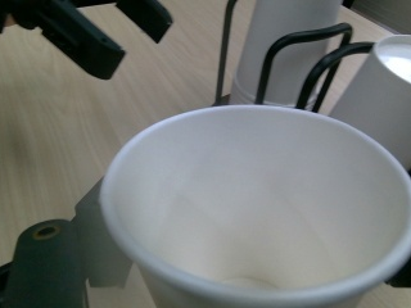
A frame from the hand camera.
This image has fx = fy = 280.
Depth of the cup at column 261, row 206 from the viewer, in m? 0.100
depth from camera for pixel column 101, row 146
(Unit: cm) 26.7
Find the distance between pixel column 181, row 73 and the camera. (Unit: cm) 35.0
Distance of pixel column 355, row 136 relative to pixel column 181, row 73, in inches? 11.7
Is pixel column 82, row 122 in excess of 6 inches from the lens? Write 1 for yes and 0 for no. 1
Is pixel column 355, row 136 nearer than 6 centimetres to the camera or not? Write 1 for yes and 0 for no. 0
